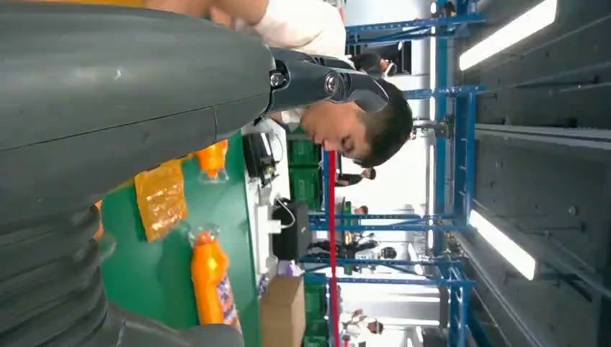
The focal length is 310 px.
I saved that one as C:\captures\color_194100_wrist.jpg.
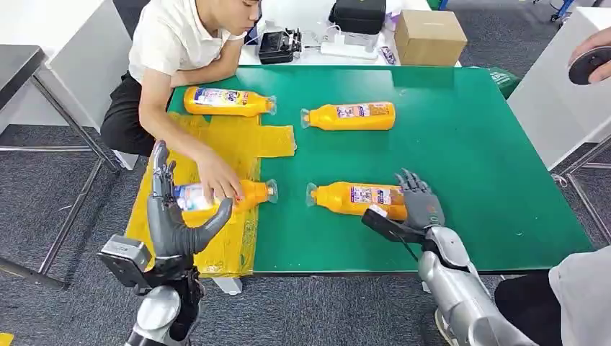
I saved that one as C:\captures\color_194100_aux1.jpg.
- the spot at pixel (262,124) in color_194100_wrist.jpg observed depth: 1.026 meters
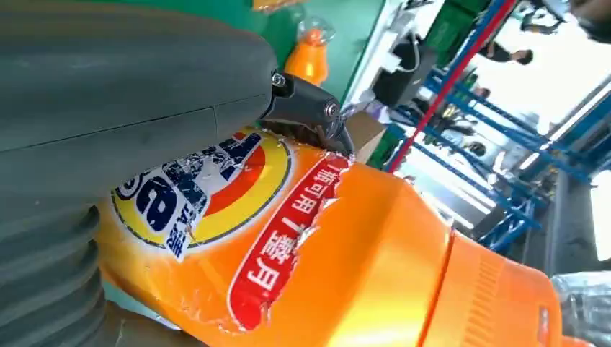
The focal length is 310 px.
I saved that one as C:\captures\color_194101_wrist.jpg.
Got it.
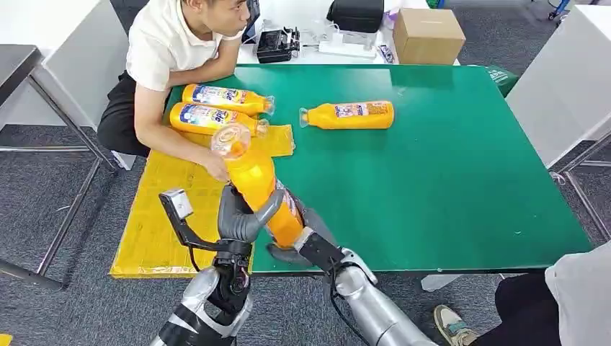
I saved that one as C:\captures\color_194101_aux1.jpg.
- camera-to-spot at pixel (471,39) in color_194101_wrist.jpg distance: 1.995 meters
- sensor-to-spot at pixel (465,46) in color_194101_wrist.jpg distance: 2.058 meters
